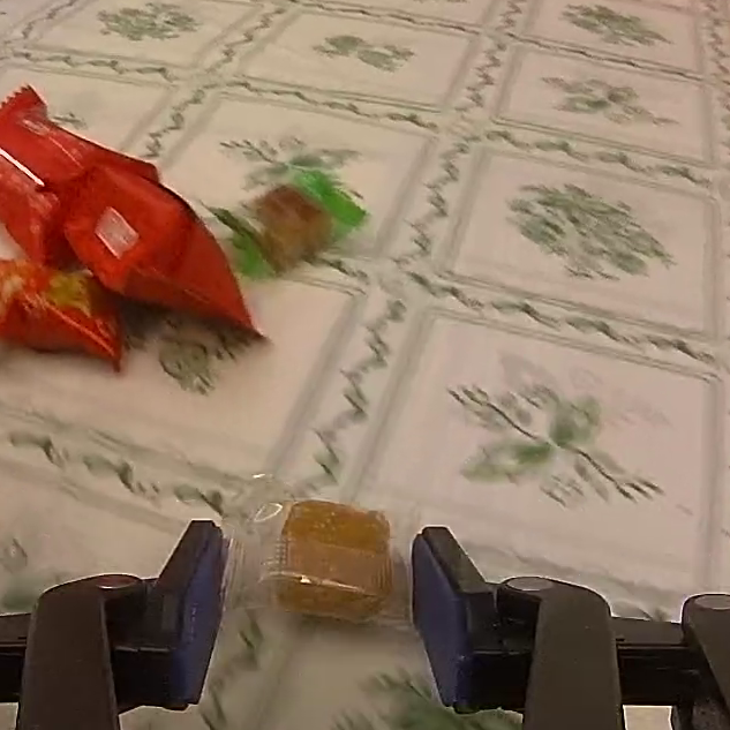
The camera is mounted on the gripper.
If I tell you to grab whichever is farther right in the image, which do you take, the brown sweet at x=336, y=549 or the red wrapper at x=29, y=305?
Answer: The brown sweet
Claim one: the red wrapper sits left of the brown sweet. Claim two: the red wrapper sits right of the brown sweet. Which claim is true, the first claim or the second claim?
Answer: The first claim
